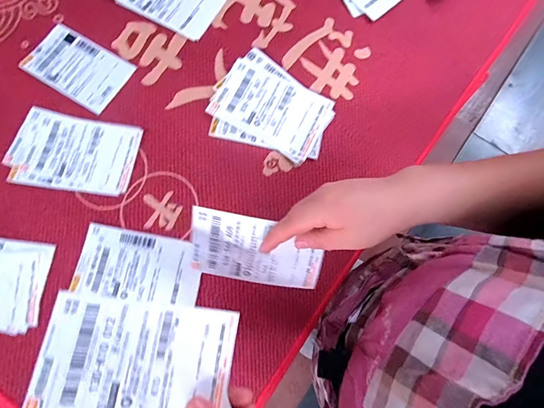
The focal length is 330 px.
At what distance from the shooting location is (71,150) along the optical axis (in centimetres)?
38.6

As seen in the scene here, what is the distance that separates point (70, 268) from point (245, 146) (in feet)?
0.76

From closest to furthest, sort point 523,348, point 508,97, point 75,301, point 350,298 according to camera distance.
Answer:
point 523,348 → point 75,301 → point 350,298 → point 508,97

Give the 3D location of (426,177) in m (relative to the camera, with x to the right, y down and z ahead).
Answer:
(0.137, -0.023, 0.292)

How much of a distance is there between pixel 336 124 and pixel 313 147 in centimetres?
4.5

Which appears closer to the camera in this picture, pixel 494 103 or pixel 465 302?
pixel 465 302

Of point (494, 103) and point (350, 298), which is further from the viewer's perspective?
point (494, 103)

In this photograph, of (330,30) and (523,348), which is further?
(330,30)

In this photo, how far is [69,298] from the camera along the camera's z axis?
0.23m

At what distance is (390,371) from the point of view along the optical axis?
22.8cm

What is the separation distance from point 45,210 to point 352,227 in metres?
0.33

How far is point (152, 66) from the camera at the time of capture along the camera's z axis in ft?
1.35

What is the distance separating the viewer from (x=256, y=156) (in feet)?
1.26

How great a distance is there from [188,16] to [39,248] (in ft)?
1.08

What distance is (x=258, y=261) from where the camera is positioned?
33.0cm

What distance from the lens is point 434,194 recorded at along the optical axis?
0.28m

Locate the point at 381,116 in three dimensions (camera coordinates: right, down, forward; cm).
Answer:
(13.9, -11.1, 42.0)

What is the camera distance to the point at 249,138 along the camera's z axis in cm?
38.6

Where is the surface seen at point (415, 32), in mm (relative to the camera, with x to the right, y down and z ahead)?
(192, -230, 443)

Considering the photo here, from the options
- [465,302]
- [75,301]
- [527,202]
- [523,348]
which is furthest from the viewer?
[527,202]

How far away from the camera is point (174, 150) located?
15.06 inches

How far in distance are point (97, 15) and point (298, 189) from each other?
1.154ft

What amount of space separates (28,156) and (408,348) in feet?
1.43
